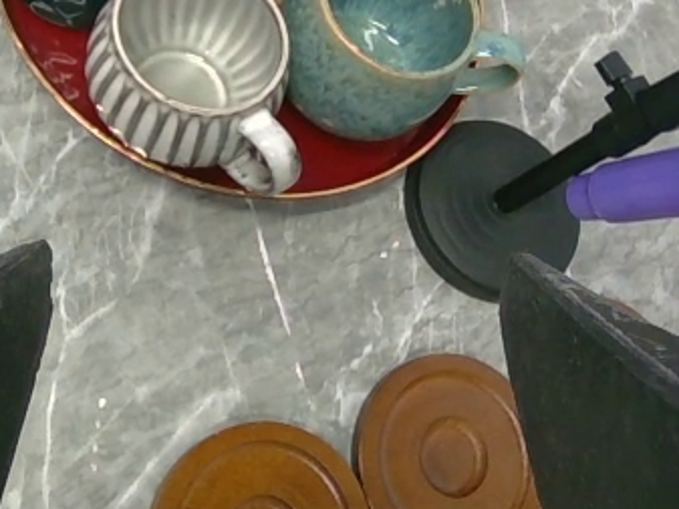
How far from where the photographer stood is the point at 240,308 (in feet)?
1.376

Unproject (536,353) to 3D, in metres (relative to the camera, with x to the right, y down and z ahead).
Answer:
(0.031, 0.015, 0.128)

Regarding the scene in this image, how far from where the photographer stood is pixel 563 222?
49.3 cm

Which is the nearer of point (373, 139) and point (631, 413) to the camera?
point (631, 413)

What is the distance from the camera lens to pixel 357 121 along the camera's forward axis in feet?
1.376

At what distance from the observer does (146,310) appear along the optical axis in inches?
15.79

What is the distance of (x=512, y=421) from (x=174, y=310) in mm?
194

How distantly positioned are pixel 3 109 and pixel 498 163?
0.947 feet

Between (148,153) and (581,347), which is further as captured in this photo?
(148,153)

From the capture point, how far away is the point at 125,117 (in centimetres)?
36.9

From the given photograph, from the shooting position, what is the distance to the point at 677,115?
337 mm

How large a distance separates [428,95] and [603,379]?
324mm

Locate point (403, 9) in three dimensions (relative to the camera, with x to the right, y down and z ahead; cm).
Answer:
(3.7, -14.3, 44.9)

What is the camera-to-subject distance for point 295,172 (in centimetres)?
38.0

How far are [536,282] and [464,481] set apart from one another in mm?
326

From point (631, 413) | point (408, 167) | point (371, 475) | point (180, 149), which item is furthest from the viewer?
point (408, 167)

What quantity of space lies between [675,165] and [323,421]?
8.34 inches

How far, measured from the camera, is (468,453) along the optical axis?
436 mm

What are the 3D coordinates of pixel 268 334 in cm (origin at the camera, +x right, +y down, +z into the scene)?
(-3.8, 4.2, 42.1)

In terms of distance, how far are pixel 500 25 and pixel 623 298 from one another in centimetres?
20.1

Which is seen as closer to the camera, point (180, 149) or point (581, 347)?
point (581, 347)

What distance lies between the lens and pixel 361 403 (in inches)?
16.89

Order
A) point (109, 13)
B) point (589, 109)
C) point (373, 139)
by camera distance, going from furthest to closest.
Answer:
1. point (589, 109)
2. point (373, 139)
3. point (109, 13)
